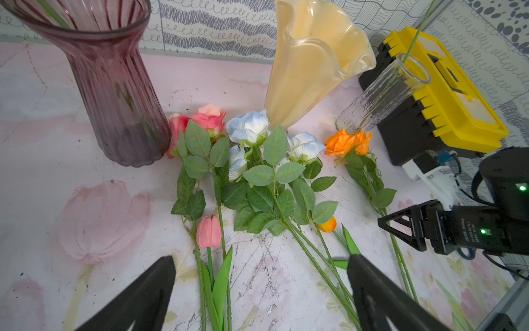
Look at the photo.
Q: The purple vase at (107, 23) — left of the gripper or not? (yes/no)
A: Yes.
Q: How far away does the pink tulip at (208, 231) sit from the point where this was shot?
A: Measured from the camera, the pink tulip at (208, 231) is 270 mm away.
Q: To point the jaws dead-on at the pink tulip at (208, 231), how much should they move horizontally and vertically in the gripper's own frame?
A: In gripper coordinates, pointing the fingers straight at the pink tulip at (208, 231) calls for a shift of 76 mm to the left and 119 mm down.
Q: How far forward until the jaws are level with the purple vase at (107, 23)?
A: In the gripper's forward direction, the gap from the tips to the purple vase at (107, 23) measures 168 mm.
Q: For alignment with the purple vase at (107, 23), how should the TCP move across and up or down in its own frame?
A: Aligning the claw with the purple vase at (107, 23) in the gripper's frame takes 158 mm to the left and 120 mm up.
